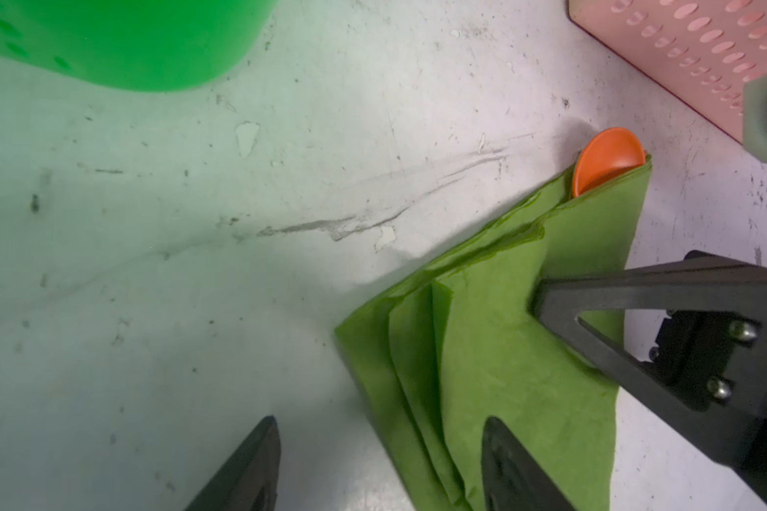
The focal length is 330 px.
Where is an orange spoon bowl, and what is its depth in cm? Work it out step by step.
Location: (615, 152)
Edge pixels: (592, 138), (611, 179)
Apparent size = √((611 − 592)² + (179 − 138)²) = 45 px
Actual size ≈ 2.4 cm
Distance from the camera = focal length × actual size / apparent size = 330 × 2.4 / 45 = 17.6 cm
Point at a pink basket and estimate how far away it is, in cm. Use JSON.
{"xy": [710, 21], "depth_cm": 18.0}
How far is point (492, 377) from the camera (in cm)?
13.2
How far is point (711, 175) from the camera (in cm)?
26.2
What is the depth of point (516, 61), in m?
0.17
